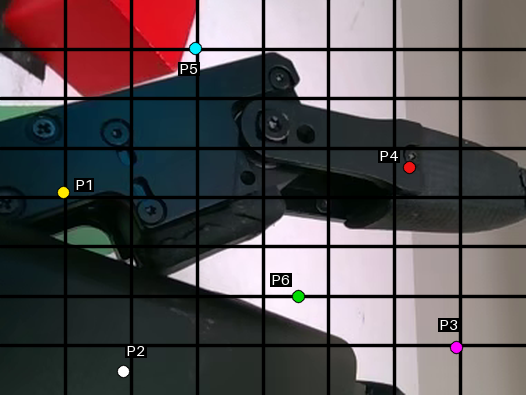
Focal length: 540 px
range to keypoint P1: 7.6 centimeters
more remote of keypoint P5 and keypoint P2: keypoint P5
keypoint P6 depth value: 39.5 centimeters
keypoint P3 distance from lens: 66.7 centimeters
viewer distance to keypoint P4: 9.3 centimeters
